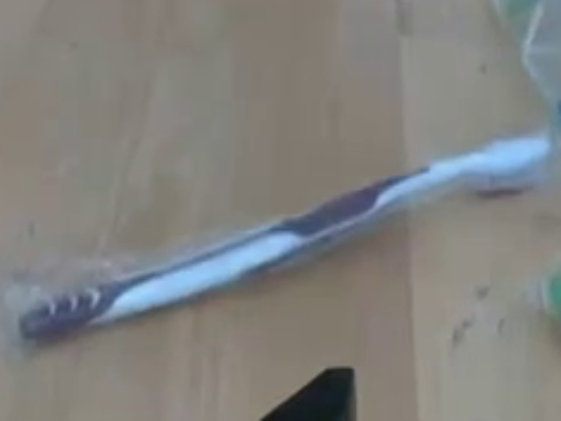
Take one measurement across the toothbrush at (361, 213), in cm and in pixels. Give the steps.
Actual span ≈ 18.3 cm
Edge pixels: (17, 327), (550, 152)
Span in the image = √((550 - 17)² + (327 - 152)²) = 561 px
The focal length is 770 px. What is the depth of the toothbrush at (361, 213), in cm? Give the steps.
Distance from the camera = focal length × actual span / span in the image = 770 × 18.3 / 561 = 25.1 cm
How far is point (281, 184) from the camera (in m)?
0.26
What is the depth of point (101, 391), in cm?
20.0
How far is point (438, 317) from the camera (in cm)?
23.8
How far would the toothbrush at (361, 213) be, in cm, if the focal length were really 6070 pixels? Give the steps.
Distance from the camera = focal length × actual span / span in the image = 6070 × 18.3 / 561 = 198.0 cm
